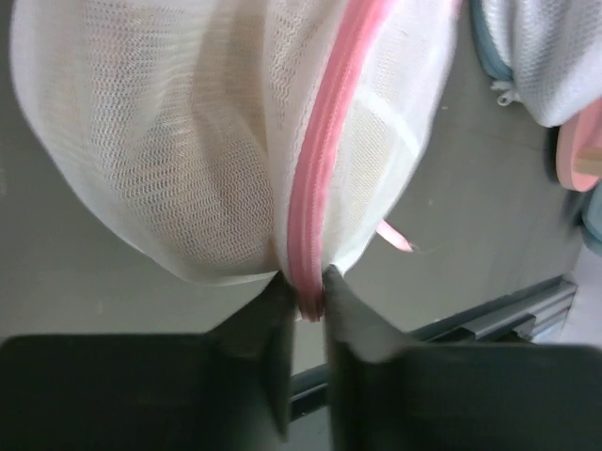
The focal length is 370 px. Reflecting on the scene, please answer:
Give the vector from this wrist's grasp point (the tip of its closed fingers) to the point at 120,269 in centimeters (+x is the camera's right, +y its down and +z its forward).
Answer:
(-8.1, 0.0, 1.0)

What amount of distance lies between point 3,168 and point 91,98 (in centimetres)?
5.9

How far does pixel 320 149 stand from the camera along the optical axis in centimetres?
10.2

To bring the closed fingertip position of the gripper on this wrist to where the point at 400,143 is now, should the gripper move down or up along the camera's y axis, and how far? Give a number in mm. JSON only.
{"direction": "up", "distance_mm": 49}

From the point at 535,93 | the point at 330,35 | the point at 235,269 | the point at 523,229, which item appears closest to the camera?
the point at 330,35

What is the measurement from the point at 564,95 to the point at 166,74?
0.893ft

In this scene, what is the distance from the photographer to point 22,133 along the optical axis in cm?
12.4

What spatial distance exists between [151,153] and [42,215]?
6.6 centimetres

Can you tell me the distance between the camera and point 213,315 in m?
0.197

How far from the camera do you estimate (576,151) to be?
0.380 meters

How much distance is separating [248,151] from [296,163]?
0.058 feet

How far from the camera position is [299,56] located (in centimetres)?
10.1

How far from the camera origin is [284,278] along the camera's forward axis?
121mm

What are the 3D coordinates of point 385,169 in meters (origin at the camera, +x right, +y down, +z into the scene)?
(0.028, -0.020, 0.130)

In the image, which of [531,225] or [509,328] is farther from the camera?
[509,328]

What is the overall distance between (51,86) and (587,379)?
0.392 ft

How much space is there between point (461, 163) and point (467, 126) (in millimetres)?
29

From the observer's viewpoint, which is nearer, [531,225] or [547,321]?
[531,225]

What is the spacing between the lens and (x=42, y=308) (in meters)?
0.144

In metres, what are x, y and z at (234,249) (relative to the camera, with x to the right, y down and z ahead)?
(-0.022, 0.007, 0.116)

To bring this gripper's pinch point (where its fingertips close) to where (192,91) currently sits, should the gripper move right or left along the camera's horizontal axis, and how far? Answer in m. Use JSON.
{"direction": "left", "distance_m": 0.034}

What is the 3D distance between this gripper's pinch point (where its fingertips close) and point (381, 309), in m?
0.166

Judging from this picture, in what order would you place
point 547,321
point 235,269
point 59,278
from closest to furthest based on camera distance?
1. point 235,269
2. point 59,278
3. point 547,321

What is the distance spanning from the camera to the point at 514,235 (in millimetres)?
418

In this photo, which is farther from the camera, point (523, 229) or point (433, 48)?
point (523, 229)

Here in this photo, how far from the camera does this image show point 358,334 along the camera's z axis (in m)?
0.079

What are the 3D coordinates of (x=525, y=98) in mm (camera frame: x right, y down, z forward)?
(167, -97, 276)
